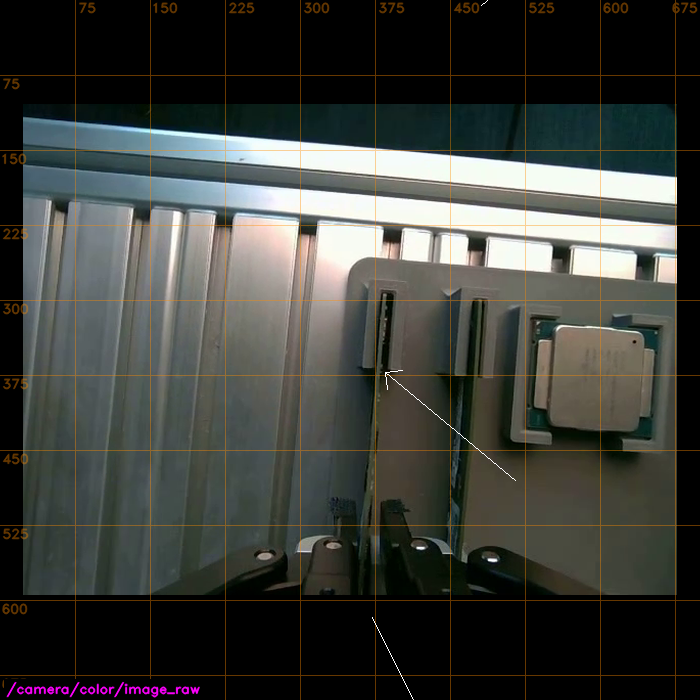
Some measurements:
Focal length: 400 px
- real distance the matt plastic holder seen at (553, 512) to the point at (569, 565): 0.025 m.
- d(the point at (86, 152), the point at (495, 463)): 0.240 m.
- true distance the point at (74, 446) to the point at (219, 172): 0.147 m.
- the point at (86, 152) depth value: 0.191 m.
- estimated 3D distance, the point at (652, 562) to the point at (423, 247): 0.175 m.
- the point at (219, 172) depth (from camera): 0.192 m.
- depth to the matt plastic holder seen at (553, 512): 0.178 m.
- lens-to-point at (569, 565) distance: 0.177 m.
